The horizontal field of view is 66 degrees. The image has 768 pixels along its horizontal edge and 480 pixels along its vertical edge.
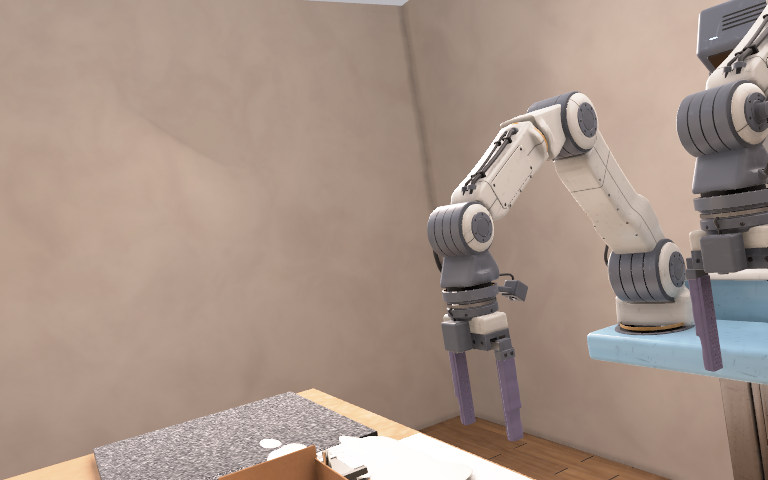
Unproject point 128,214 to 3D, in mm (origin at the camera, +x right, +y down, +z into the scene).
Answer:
(-1257, -125, 2929)

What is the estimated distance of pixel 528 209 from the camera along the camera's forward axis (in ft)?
10.128

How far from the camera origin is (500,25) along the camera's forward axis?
3065 mm

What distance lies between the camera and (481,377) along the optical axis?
11.967ft

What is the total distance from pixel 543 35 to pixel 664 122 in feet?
2.540

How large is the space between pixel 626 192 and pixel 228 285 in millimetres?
2519

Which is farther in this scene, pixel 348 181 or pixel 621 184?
pixel 348 181

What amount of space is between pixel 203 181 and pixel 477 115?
153.1 centimetres

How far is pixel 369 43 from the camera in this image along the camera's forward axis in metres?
3.661

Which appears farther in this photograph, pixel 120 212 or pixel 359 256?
pixel 359 256

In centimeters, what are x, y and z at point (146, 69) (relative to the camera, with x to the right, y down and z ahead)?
(-120.1, -86.2, 301.0)

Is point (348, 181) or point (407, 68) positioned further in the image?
point (407, 68)

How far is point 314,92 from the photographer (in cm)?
346.0

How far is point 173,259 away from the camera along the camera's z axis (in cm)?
302.1

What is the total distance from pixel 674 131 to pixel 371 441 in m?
1.748

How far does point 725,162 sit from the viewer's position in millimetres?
570

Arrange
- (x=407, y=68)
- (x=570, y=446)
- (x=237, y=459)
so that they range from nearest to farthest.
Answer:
(x=237, y=459)
(x=570, y=446)
(x=407, y=68)

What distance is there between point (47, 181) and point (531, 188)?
233.5 centimetres

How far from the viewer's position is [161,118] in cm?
303.2

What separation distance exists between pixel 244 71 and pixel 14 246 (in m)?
1.432

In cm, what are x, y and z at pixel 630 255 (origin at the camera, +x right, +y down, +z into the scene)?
(42.6, 2.7, 102.8)

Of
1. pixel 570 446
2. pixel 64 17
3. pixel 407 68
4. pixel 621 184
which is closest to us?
pixel 621 184

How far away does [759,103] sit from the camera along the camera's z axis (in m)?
0.548
